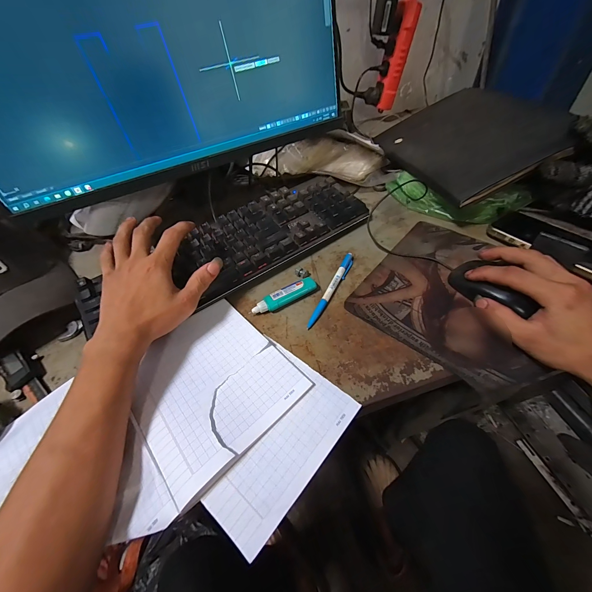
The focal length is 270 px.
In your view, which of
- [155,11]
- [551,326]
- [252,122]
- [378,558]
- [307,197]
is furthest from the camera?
[378,558]

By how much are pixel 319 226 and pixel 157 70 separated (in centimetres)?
27.7

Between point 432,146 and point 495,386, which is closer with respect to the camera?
point 495,386

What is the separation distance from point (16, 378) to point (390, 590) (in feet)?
3.079

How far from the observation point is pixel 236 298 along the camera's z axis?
0.378 m

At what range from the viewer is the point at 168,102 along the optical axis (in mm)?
349

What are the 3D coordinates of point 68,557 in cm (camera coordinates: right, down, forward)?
(-16.3, 18.7, 19.4)

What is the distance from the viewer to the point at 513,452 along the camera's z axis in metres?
0.865

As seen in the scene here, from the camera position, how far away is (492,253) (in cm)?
32.1

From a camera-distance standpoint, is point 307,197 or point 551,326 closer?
point 551,326

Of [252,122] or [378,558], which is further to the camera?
[378,558]

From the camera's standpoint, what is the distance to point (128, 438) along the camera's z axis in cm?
26.1

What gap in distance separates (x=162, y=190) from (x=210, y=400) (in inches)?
15.42

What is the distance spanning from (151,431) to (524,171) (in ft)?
1.822

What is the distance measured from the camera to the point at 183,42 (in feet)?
1.066

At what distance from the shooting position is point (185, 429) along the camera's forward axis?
260 millimetres

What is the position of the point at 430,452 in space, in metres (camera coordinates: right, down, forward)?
(0.252, 0.294, 0.509)

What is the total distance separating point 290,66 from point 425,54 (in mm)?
555

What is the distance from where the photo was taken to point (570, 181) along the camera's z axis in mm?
359

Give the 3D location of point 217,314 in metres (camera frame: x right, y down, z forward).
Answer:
(-0.104, 0.024, 0.359)

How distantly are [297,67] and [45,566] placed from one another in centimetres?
57.6

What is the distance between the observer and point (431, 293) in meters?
0.346

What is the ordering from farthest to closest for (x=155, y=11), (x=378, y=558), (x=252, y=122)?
1. (x=378, y=558)
2. (x=252, y=122)
3. (x=155, y=11)
